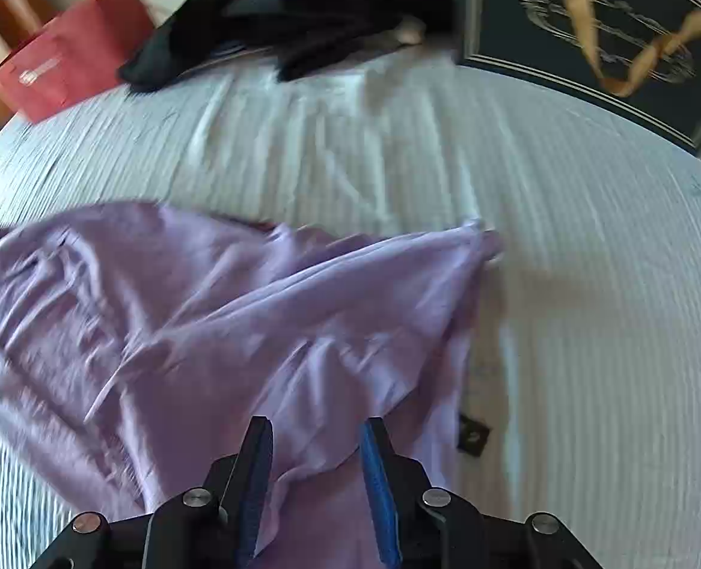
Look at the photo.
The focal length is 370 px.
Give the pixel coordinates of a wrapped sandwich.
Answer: This image doesn't seem to have a wrapped sandwich in it.
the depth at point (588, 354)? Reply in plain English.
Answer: From the viewpoint of this photo, point (588, 354) is 7.0 inches away.
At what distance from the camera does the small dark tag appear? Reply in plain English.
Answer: The depth of the small dark tag is 6.6 inches.
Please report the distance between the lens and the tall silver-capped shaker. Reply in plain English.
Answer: There isn't a tall silver-capped shaker in this view.
